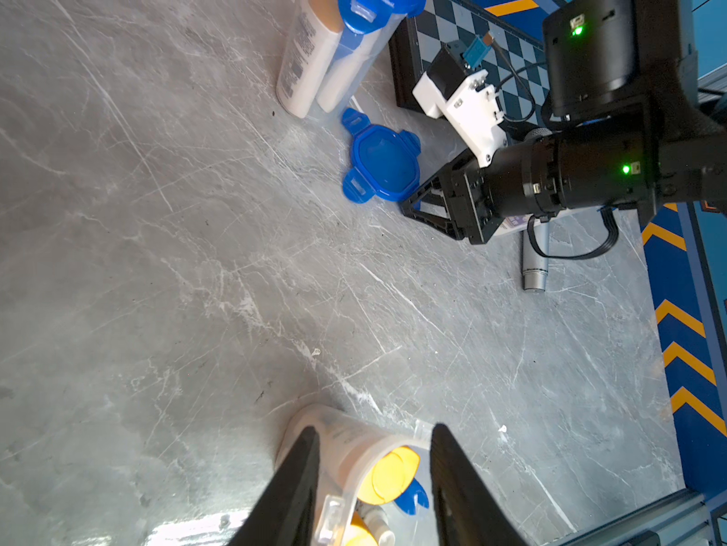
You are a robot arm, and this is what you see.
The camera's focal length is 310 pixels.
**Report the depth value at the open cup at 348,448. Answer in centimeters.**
roughly 15.9 cm

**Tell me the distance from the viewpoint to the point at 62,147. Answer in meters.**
roughly 0.221 m

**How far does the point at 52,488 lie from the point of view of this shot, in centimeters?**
roughly 19.1 cm

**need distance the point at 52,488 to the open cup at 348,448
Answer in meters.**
roughly 0.183 m

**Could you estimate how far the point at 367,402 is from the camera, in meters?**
roughly 0.288 m

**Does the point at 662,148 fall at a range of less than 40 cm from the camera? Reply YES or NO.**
YES

